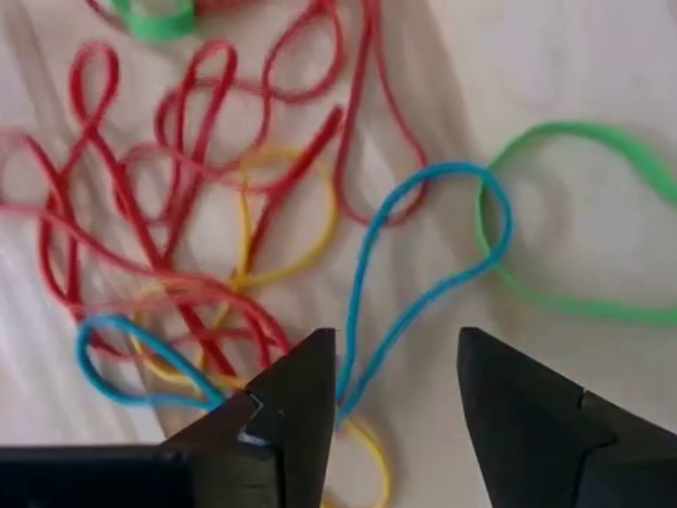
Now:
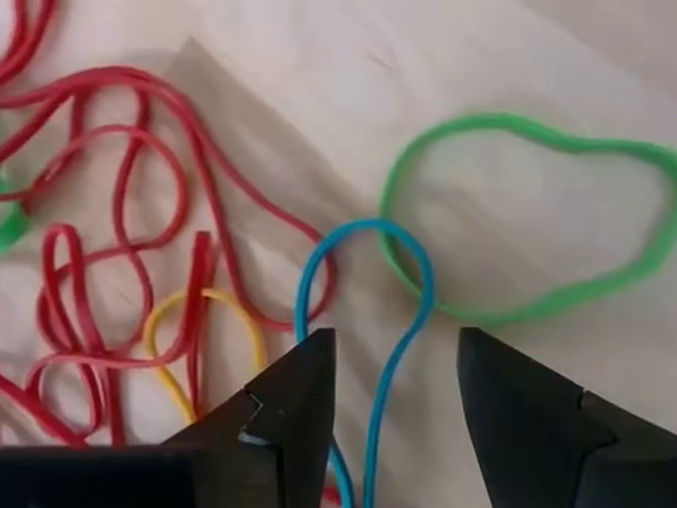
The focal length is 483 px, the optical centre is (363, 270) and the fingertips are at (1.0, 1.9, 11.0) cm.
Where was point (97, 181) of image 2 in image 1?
[268, 20]
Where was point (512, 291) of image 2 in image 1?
[565, 285]
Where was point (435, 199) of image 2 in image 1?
[536, 181]
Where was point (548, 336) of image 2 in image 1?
[581, 334]
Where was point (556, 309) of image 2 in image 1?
[596, 317]
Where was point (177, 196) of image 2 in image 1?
[327, 68]
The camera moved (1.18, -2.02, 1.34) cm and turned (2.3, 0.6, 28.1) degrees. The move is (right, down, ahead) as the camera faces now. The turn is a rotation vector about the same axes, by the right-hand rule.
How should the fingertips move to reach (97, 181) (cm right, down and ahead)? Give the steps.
Match in image 1: (268, 20)
Lens distortion: small
With the camera's turn undone = (268, 20) rotated by (-2.3, -0.6, -28.1) degrees = (164, 116)
Disparity in x = 164 - 97 = 67 px
Pixels from centre = 164 - 363 = -199 px
Depth = (focal length × move right - pixels from centre × move ahead) / disparity = (483 × 1.18 - (-199) × 1.34) / 67 = (569.94 - (-266.66)) / 67 = 836.6 / 67 = 12.5 cm
Right of the camera = (x - centre x) × depth / focal length = (97 - 363) × 12.5 / 483 = -6.9 cm
Down from the camera = (y - centre y) × depth / focal length = (181 - 270) × 12.5 / 483 = -2.3 cm
From the fingertips = (right, down, depth) - fingertips = (-6.9, -2.3, 12.5) - (1.0, 1.9, 11.0) = (-7.9, -4.2, 1.5) cm
Would the fingertips close on that exact spot? no
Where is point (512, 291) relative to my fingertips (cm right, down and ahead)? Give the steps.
Match in image 1: (565, 285)
Lens distortion: small
With the camera's turn undone = (565, 285) rotated by (-2.3, -0.6, -28.1) degrees = (547, 208)
Disparity in y = 208 - 291 = -83 px
Pixels from centre = 208 - 270 = -62 px
Depth = (focal length × move down - pixels from centre × move ahead) / disparity = (483 × (-2.02) - (-62) × 1.34) / (-83) = (-975.66 - (-83.08)) / (-83) = -892.58 / (-83) = 10.8 cm
Right of the camera = (x - centre x) × depth / focal length = (512 - 363) × 10.8 / 483 = 3.3 cm
Down from the camera = (y - centre y) × depth / focal length = (291 - 270) × 10.8 / 483 = 0.5 cm
From the fingertips = (right, down, depth) - fingertips = (3.3, 0.5, 10.8) - (1.0, 1.9, 11.0) = (2.3, -1.4, -0.2) cm
Would the fingertips close on that exact spot? maybe
